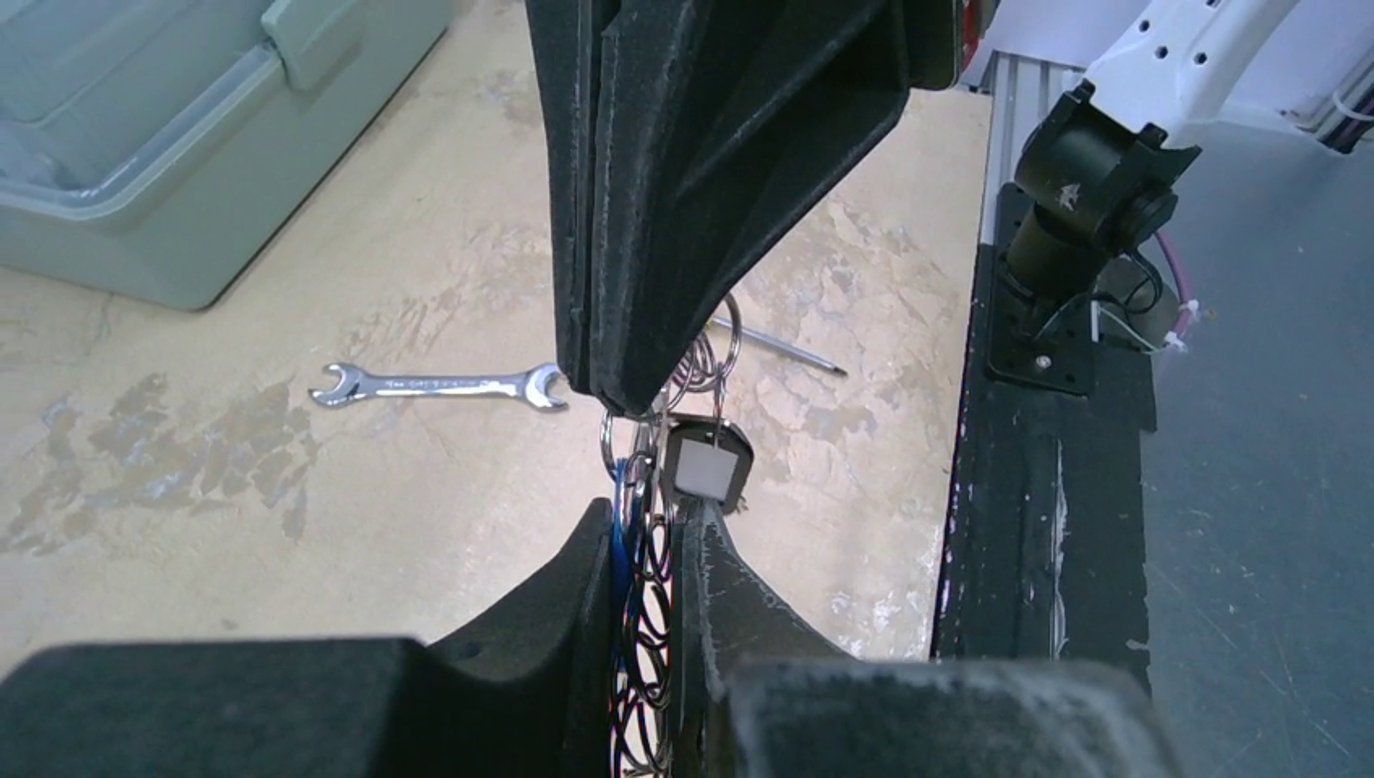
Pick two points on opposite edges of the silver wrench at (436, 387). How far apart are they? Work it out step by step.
True span: about 14.0 cm
Edges: (336, 387), (548, 387)
Span in pixels = 548 - 336 = 212 px
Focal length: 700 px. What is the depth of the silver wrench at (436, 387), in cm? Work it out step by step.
Depth = focal length * true span / span in pixels = 700 * 14.0 / 212 = 46.2 cm
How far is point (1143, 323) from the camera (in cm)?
49.6
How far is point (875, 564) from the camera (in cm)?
40.5
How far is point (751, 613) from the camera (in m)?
0.09
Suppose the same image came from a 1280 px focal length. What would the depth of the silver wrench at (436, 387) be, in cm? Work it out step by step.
Depth = focal length * true span / span in pixels = 1280 * 14.0 / 212 = 84.5 cm
